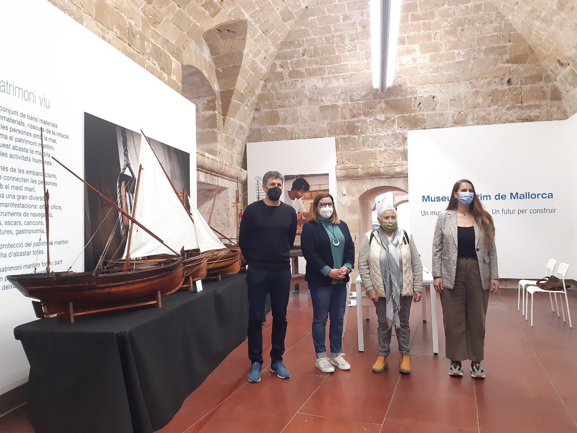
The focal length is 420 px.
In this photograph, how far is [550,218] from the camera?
25.9 ft

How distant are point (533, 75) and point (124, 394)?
8.92m

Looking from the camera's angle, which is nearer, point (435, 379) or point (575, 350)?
point (435, 379)

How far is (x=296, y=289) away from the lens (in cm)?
783

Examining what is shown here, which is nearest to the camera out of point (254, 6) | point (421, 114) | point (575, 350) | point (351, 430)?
point (351, 430)

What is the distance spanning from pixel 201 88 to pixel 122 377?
6.74 metres

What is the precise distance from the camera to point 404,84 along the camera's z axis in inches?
344

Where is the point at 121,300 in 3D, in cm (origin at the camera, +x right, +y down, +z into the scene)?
(-109, 55, 276)

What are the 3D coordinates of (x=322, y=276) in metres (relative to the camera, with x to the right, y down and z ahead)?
(0.27, 0.48, 3.37)

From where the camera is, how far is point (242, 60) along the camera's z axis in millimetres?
8000

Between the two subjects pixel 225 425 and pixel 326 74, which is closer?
pixel 225 425

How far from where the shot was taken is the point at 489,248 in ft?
10.6

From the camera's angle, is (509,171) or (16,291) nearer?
(16,291)

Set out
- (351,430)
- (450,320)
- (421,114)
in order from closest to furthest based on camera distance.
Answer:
(351,430), (450,320), (421,114)

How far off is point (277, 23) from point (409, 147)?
3618mm

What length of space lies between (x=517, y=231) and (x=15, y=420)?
8162 mm

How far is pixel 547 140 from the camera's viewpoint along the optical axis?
791cm

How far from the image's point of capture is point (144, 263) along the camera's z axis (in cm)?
356

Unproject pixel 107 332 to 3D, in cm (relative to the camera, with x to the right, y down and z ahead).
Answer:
(-98, 62, 227)

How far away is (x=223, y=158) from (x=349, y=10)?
3949 mm

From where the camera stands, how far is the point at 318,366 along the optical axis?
353 centimetres

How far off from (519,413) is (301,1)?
313 inches

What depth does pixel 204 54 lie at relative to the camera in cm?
763
